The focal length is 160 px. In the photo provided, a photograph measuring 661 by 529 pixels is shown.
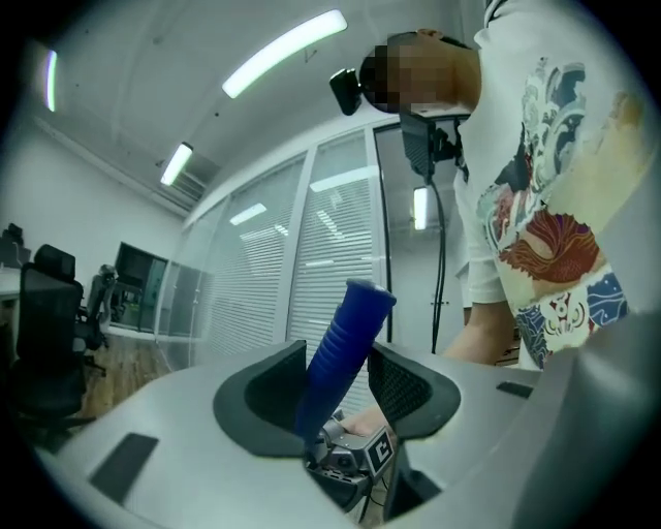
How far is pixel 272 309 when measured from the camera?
2.705ft

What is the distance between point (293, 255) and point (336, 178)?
55.9 cm

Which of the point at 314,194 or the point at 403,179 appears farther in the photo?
the point at 403,179

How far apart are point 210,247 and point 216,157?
8.295ft

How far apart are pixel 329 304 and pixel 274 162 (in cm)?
154.5

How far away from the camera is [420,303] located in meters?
3.10

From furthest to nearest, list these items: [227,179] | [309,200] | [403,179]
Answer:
1. [403,179]
2. [227,179]
3. [309,200]

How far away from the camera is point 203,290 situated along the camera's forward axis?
1.30 metres

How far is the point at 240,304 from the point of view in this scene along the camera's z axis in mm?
965

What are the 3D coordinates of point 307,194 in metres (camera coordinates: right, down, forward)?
(-0.185, -0.465, 0.975)

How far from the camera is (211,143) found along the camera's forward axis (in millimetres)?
2118

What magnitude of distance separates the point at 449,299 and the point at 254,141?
5.51 m

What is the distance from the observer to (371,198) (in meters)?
0.74

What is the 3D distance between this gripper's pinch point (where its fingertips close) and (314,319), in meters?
0.62

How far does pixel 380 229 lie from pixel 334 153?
797mm

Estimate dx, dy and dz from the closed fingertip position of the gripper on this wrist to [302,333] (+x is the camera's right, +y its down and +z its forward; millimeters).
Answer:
(-165, 271, 586)

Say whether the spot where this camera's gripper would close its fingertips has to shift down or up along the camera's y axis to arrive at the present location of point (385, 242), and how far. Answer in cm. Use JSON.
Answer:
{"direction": "up", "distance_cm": 15.0}

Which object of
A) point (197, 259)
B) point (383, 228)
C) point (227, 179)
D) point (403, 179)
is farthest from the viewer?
point (403, 179)

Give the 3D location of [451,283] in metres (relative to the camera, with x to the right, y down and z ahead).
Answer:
(3.021, 0.490, 3.490)

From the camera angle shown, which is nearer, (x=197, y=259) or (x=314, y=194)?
(x=314, y=194)

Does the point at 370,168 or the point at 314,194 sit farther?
the point at 314,194

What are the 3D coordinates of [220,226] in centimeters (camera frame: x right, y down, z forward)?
(-133.6, -44.3, 155.4)

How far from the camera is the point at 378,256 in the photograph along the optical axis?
641 millimetres

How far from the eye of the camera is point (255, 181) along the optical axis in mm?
1502

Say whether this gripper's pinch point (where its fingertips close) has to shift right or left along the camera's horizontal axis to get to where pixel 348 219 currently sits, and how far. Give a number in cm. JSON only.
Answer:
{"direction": "right", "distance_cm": 6.0}

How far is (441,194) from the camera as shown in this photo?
292.4 centimetres

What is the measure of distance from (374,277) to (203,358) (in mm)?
1588
